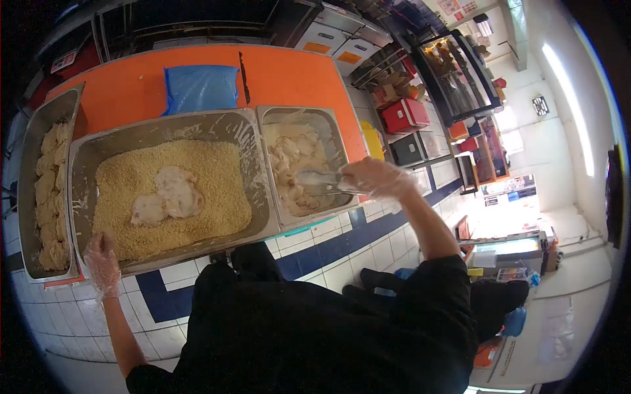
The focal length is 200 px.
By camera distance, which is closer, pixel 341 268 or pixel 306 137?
pixel 306 137

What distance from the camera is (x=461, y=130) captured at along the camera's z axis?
1275 millimetres

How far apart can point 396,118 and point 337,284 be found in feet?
5.33

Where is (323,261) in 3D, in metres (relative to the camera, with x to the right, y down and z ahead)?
(0.100, 0.496, 1.492)

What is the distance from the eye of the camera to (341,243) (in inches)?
62.81

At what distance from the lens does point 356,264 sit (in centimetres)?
159.8

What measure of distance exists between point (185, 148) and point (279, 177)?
0.907 ft

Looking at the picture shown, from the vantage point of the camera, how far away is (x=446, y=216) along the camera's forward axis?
231.9 cm

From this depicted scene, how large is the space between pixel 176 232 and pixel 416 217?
531 millimetres

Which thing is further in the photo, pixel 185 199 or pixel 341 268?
pixel 341 268

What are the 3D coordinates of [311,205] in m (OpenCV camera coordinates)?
(0.003, 0.027, 0.603)

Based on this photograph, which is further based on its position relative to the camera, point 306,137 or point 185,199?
point 306,137

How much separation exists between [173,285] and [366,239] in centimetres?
152.9

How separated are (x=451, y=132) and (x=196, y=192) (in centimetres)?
178.2

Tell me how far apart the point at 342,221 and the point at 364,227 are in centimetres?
25.5

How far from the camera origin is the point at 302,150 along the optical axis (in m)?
0.60

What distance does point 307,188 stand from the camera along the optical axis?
1.939 ft

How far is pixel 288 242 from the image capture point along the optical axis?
1363 mm

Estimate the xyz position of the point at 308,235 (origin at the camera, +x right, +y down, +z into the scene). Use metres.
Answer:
(-0.018, 0.279, 1.433)

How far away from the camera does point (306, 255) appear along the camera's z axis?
4.699 feet

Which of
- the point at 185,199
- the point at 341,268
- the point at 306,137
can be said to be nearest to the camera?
the point at 185,199

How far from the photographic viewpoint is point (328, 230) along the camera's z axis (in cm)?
153.0

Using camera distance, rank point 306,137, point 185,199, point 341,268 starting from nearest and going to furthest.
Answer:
point 185,199, point 306,137, point 341,268
